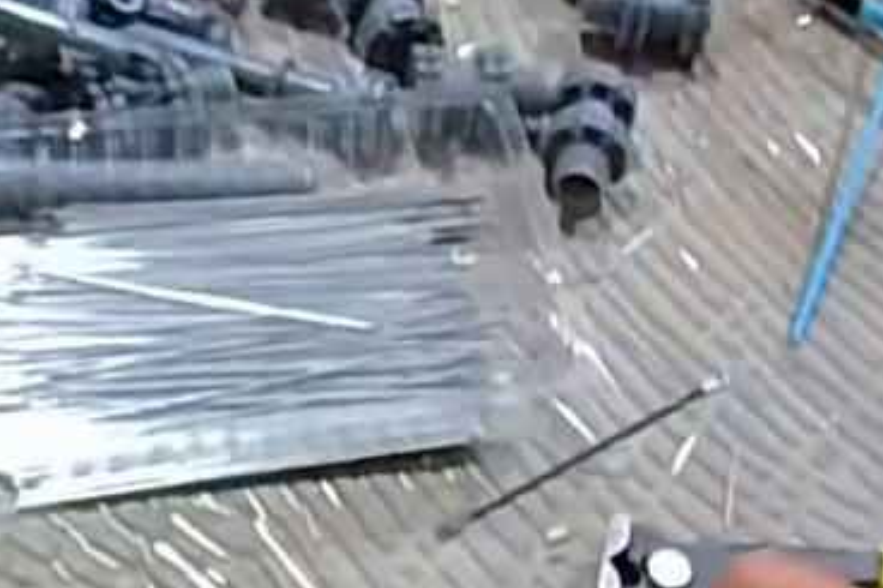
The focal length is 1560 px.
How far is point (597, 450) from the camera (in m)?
0.364
